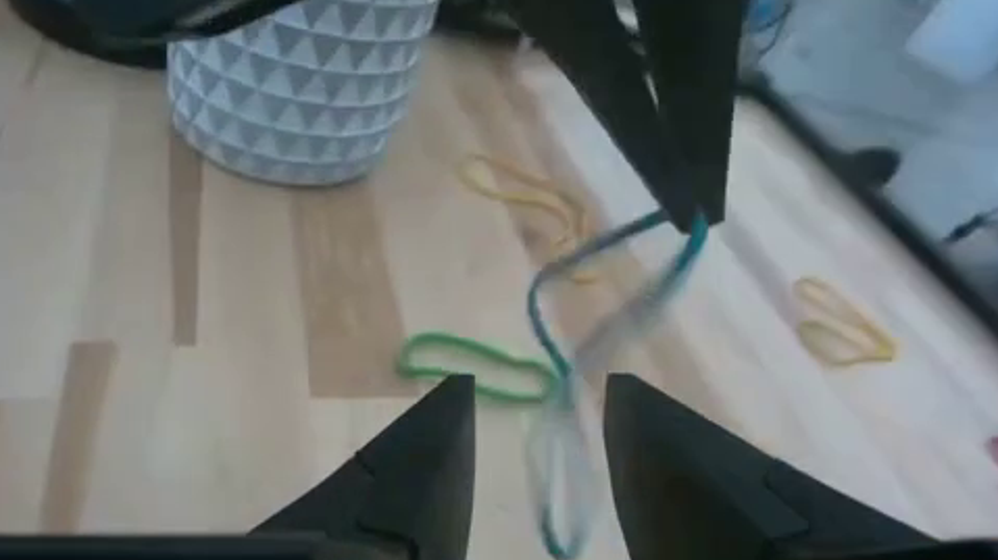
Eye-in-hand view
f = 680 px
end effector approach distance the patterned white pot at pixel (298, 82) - 0.238 metres
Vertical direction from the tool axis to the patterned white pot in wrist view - Up
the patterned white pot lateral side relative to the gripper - Left
